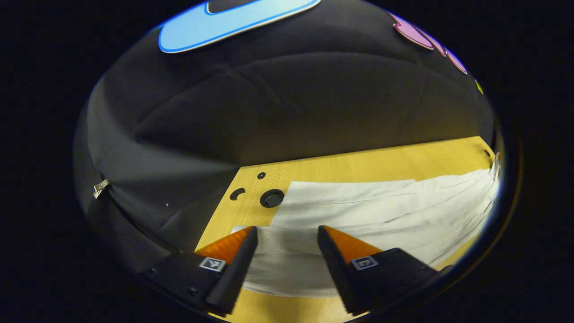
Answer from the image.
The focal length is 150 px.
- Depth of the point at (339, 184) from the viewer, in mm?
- 272 millimeters
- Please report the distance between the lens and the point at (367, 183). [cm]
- 25.2 centimeters
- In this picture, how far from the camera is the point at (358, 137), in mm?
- 276 millimeters
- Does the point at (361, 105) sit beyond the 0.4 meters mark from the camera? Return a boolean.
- false
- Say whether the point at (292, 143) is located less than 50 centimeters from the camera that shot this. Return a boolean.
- true
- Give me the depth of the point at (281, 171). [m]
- 0.358 meters
